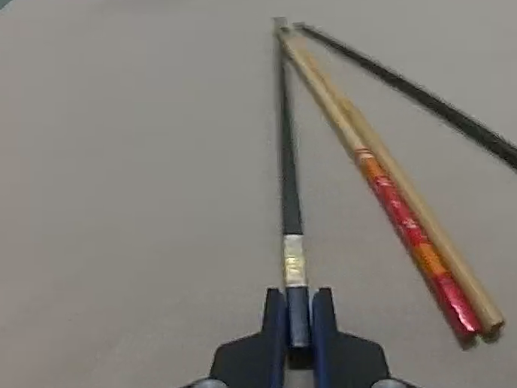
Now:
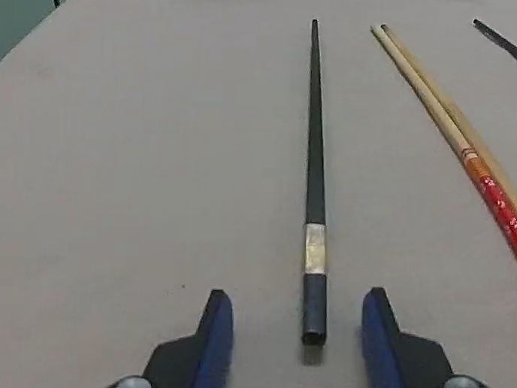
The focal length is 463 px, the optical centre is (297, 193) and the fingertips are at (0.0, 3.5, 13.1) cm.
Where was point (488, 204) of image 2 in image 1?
[382, 204]
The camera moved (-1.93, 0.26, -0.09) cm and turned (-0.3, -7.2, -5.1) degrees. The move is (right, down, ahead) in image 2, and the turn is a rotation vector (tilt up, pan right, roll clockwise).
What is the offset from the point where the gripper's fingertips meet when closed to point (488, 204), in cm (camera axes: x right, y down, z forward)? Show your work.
Match in image 1: (382, 204)
Lens distortion: too large to triangulate
Depth by eye: about 16.3 cm
Right of the camera: about 7.1 cm
Down from the camera: about 0.4 cm
From the fingertips = (right, down, depth) - fingertips = (7.1, 0.4, 16.3) - (0.0, 3.5, 13.1) = (7.1, -3.1, 3.2) cm
Is that point where the fingertips would close? no
